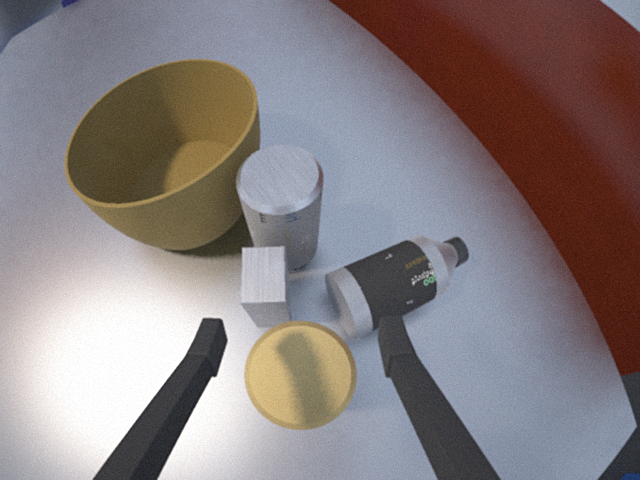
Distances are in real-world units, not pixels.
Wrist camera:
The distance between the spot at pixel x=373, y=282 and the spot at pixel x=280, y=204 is 3.9 in.
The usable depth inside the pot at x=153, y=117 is 4.6 in.
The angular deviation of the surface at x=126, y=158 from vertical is 14 deg.
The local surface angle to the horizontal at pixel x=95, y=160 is 84 deg.
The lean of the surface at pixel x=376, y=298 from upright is 68 deg.
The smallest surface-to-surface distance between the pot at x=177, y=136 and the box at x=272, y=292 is 2.0 in.
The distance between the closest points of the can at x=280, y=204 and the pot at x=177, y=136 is 0.4 in.
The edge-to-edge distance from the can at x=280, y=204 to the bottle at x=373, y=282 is 1.1 in.
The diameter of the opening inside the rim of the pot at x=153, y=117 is 7.6 in.
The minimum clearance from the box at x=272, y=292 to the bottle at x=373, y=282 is 1.3 in.
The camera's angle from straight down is 27 deg.
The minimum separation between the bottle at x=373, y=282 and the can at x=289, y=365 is 1.0 in.
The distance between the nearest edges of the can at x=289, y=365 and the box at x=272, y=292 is 0.8 in.
